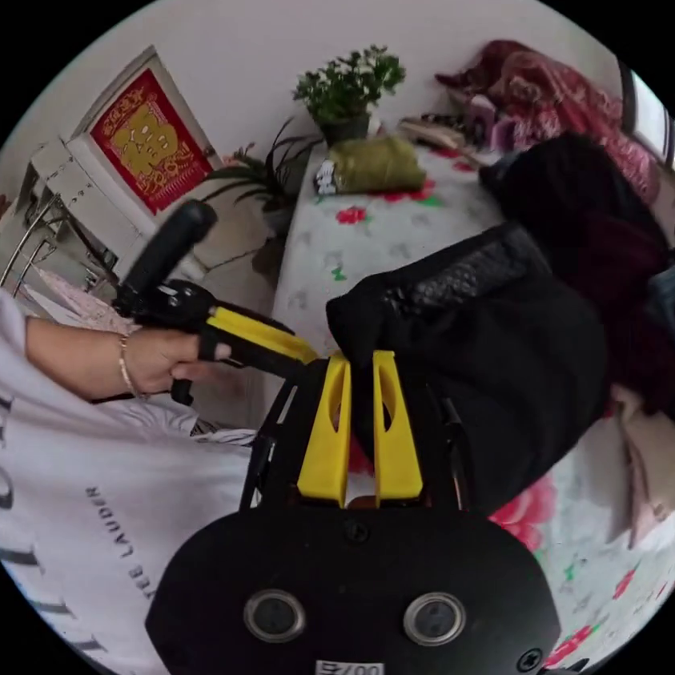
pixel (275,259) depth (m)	1.51
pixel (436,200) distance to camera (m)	0.60
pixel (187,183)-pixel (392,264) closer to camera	pixel (392,264)
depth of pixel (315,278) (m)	0.54
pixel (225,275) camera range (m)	2.32
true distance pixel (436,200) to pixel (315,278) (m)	0.47
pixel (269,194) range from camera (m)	1.40
